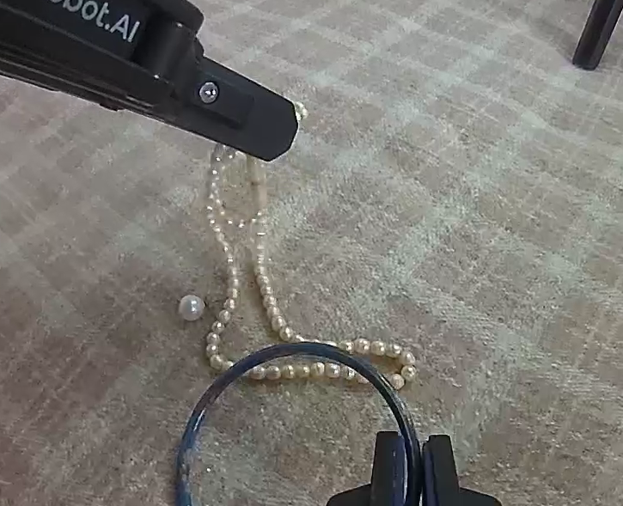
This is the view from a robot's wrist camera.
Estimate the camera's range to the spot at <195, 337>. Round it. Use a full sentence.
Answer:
The distance between the lens and the spot at <195, 337> is 0.17 metres.
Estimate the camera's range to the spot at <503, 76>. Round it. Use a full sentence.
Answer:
The distance between the lens and the spot at <503, 76> is 0.25 metres.
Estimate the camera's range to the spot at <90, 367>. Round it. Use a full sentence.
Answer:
The distance between the lens and the spot at <90, 367> is 0.16 metres.
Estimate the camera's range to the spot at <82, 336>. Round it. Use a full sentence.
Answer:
The distance between the lens and the spot at <82, 336> is 0.17 metres.
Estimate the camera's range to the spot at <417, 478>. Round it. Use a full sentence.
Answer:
The distance between the lens and the spot at <417, 478> is 0.10 metres.
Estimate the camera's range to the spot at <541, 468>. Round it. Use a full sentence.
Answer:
The distance between the lens and the spot at <541, 468> is 0.13 metres.
